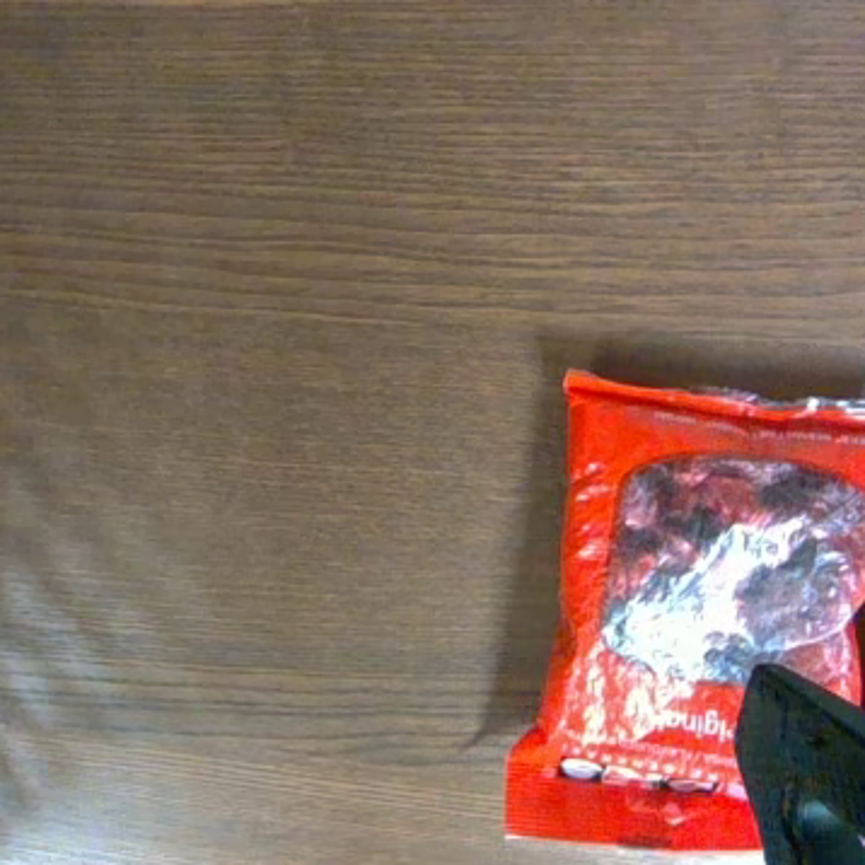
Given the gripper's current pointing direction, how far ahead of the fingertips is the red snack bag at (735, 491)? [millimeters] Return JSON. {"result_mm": 141}
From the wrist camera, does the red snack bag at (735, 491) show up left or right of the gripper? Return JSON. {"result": "right"}
